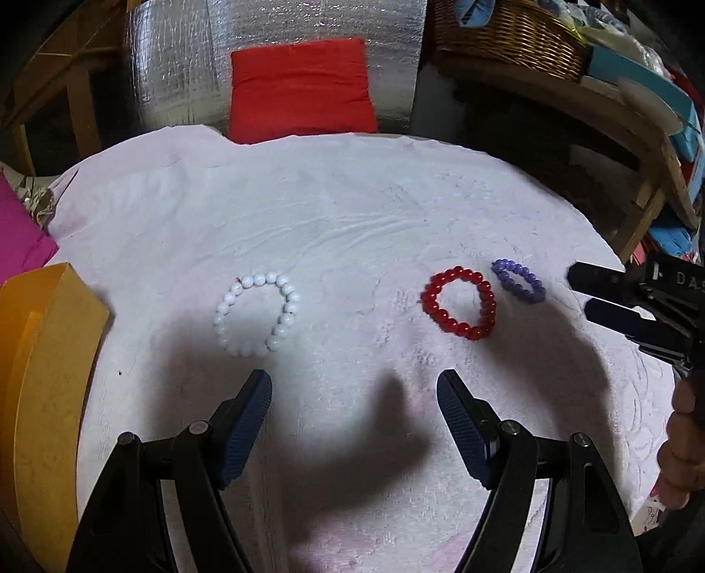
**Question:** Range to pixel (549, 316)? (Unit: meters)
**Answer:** 0.19

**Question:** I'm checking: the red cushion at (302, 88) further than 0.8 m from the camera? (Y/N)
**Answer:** N

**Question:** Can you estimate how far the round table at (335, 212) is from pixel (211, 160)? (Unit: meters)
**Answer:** 0.29

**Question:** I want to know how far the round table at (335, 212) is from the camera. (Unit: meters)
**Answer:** 0.26

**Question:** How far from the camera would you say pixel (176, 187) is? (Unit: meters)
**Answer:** 0.32

